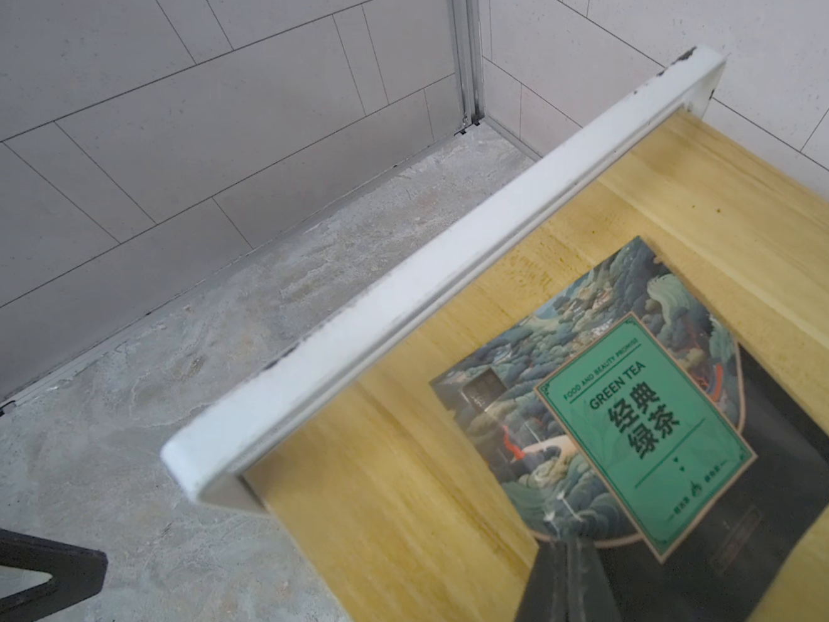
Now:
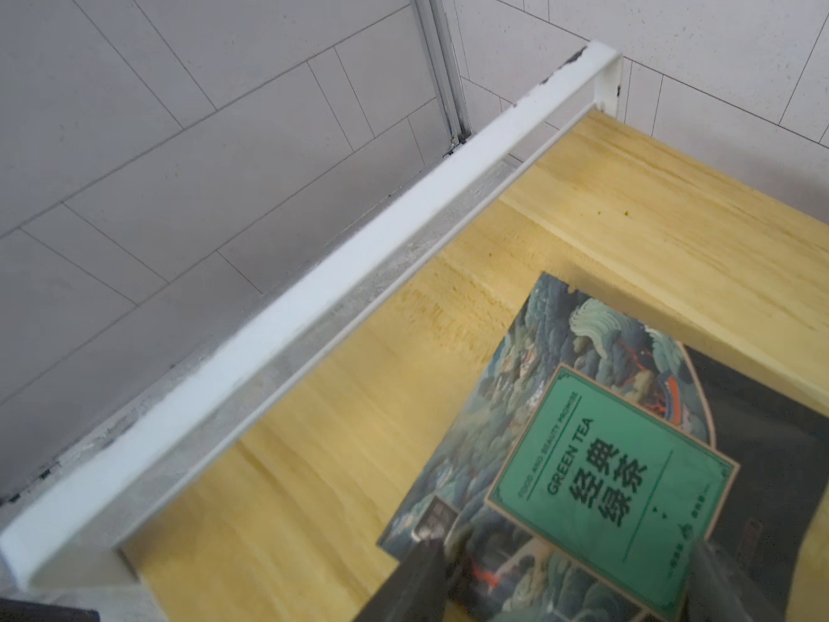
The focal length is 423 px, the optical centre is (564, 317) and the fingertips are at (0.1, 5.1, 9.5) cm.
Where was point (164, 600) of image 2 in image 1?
[293, 530]
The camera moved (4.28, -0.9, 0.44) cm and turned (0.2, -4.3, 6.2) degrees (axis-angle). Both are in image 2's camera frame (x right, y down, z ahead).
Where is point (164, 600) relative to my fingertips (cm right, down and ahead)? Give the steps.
In image 1: (293, 530)
Lens distortion: small
Without the rotation = (293, 530) rotated by (-0.2, 4.3, -6.2) degrees = (359, 548)
Disparity in x = 359 - 164 = 195 px
Pixels from centre = 359 - 564 = -205 px
Depth = (focal length * move right - pixels from centre * move ahead) / disparity = (423 * 4.28 - (-205) * 0.44) / 195 = (1810.44 - (-90.2)) / 195 = 1900.64 / 195 = 9.7 cm
Right of the camera ~ -9.3 cm
Down from the camera ~ 6.1 cm
From the fingertips = (right, down, depth) - fingertips = (-9.3, 6.1, 9.7) - (0.1, 5.1, 9.5) = (-9.4, 1.0, 0.2) cm
Is that point where the fingertips would close? no
